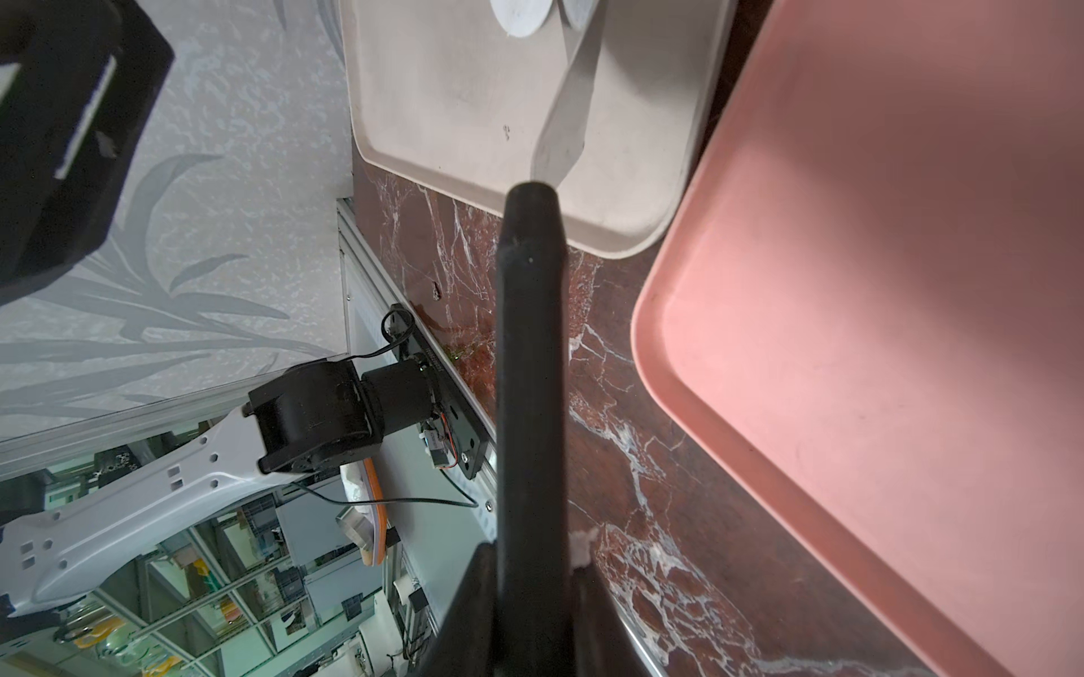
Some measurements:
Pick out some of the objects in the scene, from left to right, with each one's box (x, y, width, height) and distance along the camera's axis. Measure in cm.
1. beige tray: [341, 0, 394, 258], 27.1 cm
2. pink tray: [632, 0, 452, 677], 11.7 cm

